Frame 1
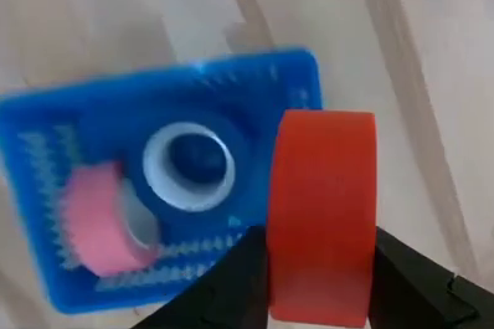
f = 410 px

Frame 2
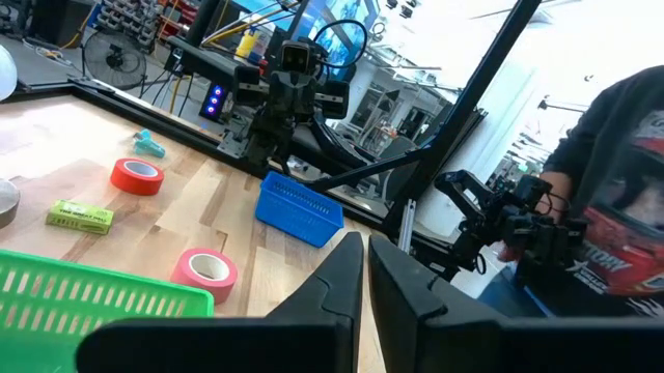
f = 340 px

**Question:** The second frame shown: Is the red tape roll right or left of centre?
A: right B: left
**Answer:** B

